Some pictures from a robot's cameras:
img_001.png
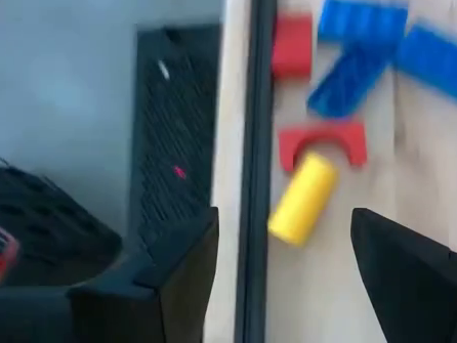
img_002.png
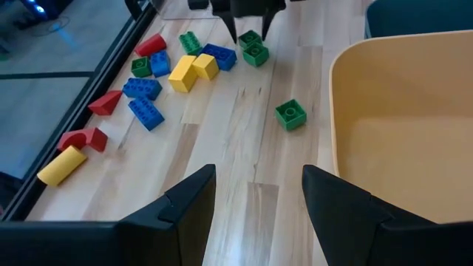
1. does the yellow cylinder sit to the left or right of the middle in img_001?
right
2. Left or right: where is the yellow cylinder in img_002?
left
